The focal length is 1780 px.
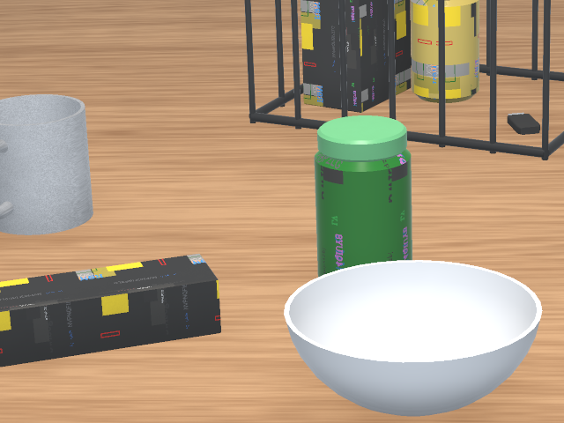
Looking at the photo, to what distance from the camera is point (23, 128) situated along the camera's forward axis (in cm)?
131.9

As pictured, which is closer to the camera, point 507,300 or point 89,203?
point 507,300

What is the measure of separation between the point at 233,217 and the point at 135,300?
24.3 cm

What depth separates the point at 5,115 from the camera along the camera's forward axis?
138.8cm

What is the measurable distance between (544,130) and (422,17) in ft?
0.67

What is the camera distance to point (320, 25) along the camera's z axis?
160.7 centimetres

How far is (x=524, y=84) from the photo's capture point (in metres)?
1.68

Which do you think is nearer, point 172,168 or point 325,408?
point 325,408

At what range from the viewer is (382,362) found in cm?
98.6

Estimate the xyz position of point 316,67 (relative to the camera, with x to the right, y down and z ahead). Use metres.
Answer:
(0.032, -0.131, 1.623)

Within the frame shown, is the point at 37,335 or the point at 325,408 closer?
the point at 325,408

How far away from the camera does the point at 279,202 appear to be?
1.40 meters

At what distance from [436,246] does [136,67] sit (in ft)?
1.90

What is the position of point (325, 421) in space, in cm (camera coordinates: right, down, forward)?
(2.5, 12.3, 103.9)

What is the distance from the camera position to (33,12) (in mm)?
2022

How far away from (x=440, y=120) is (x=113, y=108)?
0.33 m

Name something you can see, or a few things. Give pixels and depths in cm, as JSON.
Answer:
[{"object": "bowl", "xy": [412, 330], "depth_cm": 111.7}, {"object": "plug", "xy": [523, 123], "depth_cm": 153.7}]

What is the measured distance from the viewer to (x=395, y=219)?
1.19 meters
